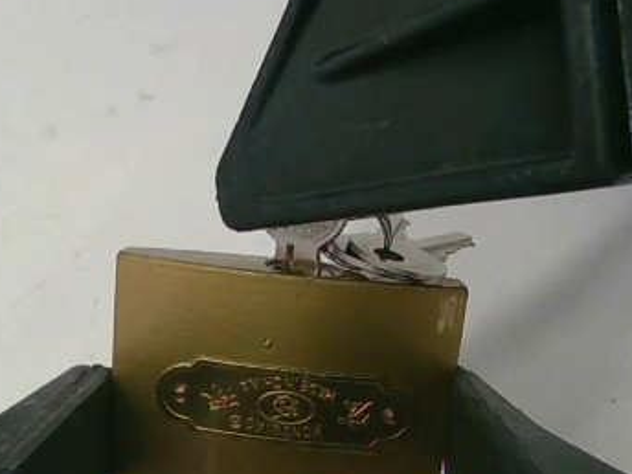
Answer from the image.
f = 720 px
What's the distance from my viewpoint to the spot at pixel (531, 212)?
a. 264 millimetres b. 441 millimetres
a. 264 millimetres
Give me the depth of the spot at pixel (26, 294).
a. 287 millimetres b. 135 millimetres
a. 287 millimetres
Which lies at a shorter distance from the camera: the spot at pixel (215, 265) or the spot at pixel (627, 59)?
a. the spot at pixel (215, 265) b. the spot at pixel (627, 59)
b. the spot at pixel (627, 59)
